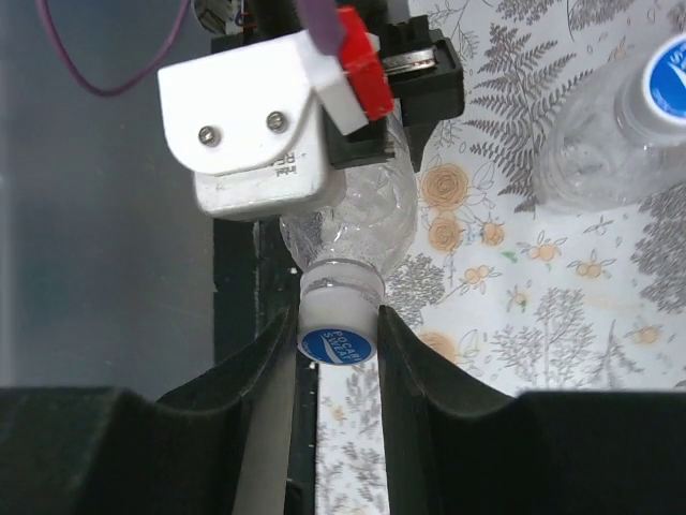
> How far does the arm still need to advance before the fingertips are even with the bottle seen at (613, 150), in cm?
6.5
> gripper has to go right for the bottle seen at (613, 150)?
yes
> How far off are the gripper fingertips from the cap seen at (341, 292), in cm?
1.2
